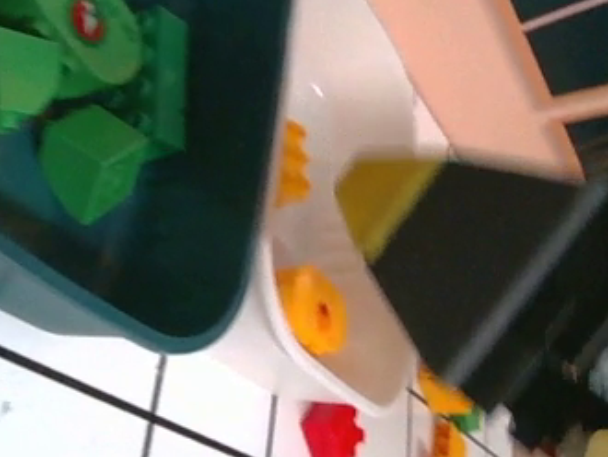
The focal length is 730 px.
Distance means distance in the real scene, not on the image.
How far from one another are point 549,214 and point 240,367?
21.8 centimetres

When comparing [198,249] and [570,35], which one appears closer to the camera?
[198,249]

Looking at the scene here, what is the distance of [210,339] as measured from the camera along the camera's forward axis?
25.4cm

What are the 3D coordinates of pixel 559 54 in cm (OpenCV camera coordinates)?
(22.6, -15.6, 67.7)

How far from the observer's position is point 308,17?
44.9 centimetres

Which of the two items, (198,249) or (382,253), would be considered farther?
(198,249)

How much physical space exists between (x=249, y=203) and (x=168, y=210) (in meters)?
0.040

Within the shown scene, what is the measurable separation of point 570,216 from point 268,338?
164mm

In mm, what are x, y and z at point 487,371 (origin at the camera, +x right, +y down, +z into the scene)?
(43, 34, 181)

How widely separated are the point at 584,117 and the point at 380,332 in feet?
1.431

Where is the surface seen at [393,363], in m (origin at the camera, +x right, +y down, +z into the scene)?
(0.048, 0.075, 0.417)

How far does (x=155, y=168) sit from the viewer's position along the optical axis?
1.080 ft

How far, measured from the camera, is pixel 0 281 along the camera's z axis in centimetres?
20.3

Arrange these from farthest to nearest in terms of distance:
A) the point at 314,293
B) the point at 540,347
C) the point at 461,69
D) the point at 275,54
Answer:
the point at 461,69 → the point at 314,293 → the point at 275,54 → the point at 540,347

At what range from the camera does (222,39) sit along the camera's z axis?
1.176 feet

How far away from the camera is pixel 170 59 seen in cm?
31.3

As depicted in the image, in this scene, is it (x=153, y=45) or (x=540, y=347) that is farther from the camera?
(x=153, y=45)

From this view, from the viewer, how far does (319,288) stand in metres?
0.405

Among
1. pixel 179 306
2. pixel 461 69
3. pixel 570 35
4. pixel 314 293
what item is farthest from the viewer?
pixel 461 69

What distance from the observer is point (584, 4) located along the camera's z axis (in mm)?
624

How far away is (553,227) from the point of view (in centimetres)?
17.6

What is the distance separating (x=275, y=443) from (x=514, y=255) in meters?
0.262

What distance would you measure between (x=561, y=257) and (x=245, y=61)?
0.204 metres
